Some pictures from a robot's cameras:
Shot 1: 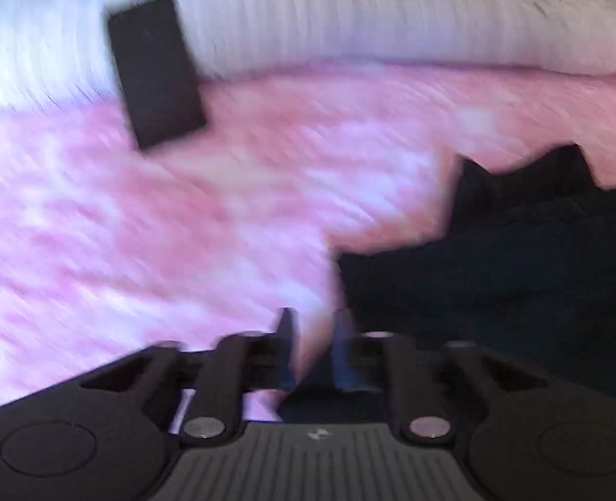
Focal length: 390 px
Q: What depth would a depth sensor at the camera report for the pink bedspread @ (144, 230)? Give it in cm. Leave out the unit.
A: 27.9
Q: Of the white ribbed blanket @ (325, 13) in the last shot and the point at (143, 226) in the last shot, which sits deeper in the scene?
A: white ribbed blanket @ (325, 13) in the last shot
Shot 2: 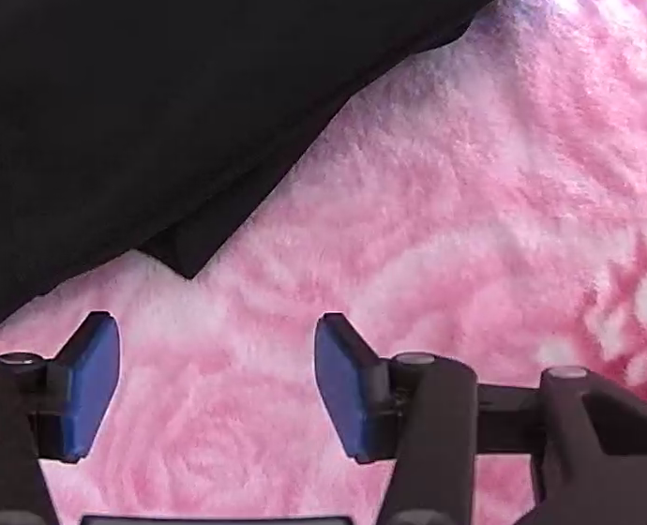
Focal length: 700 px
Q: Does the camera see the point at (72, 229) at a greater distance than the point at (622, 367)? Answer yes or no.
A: Yes.
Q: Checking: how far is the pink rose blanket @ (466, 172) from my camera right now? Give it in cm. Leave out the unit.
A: 27.1
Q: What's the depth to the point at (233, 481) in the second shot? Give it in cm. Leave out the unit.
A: 28.1
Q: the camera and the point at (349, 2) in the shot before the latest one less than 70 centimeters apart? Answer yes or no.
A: Yes.
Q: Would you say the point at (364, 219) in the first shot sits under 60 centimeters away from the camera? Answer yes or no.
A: Yes.
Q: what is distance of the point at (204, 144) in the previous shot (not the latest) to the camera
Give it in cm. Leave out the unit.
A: 32.8
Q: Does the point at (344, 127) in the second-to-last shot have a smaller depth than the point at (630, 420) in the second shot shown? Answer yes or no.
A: No.
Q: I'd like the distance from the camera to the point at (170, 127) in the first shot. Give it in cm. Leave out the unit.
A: 32.1
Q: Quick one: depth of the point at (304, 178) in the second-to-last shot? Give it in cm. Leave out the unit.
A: 31.2
